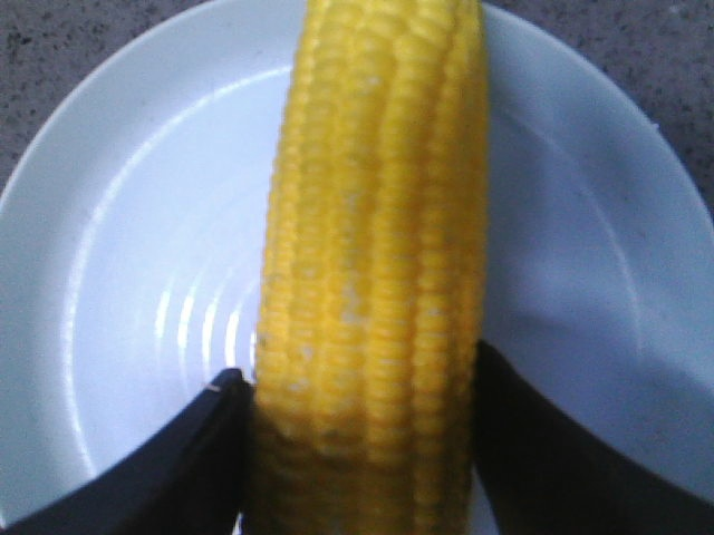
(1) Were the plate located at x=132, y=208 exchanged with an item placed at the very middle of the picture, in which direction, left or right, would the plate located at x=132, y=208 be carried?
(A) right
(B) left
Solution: (A) right
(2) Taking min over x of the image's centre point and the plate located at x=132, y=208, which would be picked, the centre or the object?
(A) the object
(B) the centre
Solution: (A) the object
